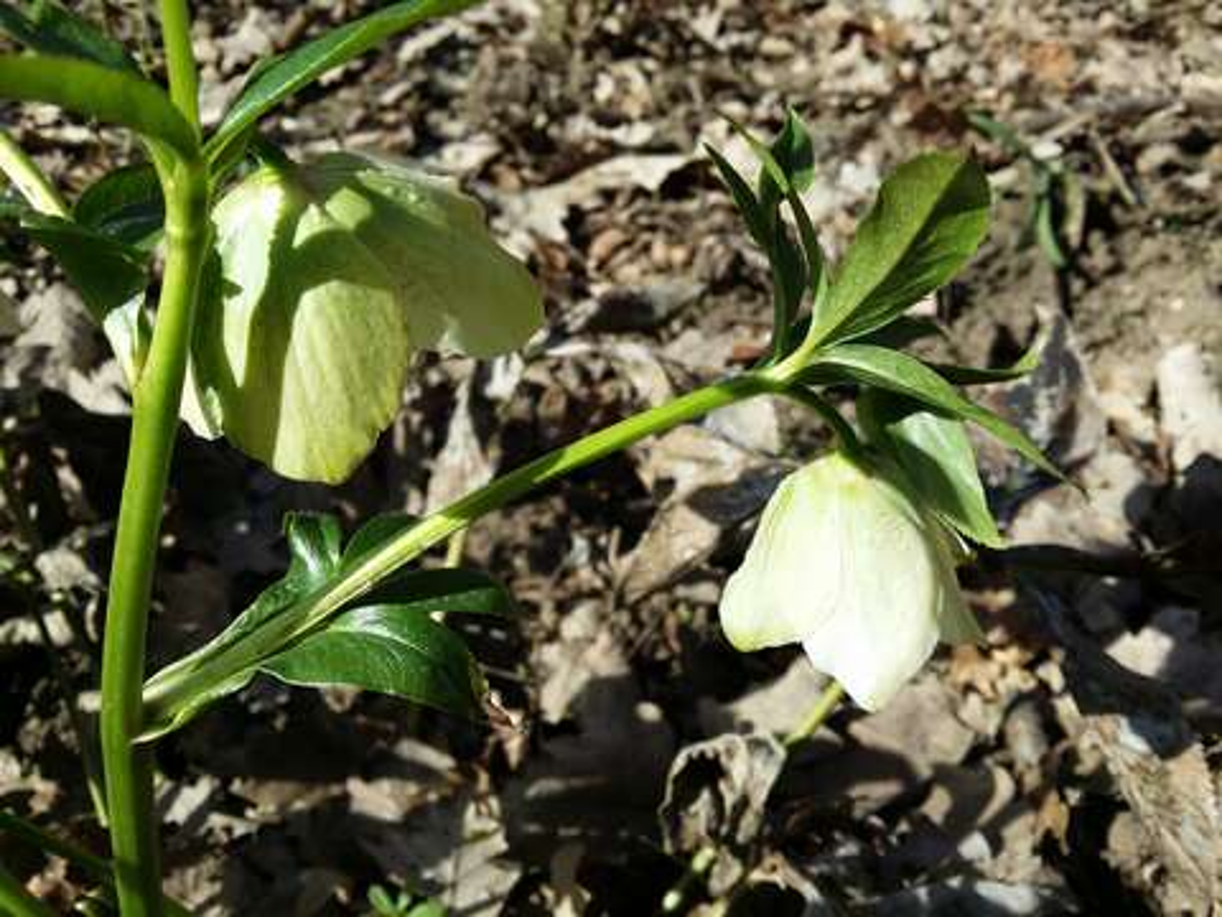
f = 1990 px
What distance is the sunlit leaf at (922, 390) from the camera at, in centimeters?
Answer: 34.8 centimetres
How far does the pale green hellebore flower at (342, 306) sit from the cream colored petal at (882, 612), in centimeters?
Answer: 11.7 centimetres
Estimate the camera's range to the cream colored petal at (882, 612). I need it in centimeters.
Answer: 37.2 centimetres
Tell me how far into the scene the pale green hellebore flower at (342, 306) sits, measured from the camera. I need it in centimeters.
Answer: 33.3 centimetres
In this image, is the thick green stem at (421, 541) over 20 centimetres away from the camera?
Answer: yep
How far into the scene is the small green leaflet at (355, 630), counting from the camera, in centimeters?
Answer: 37.6 centimetres
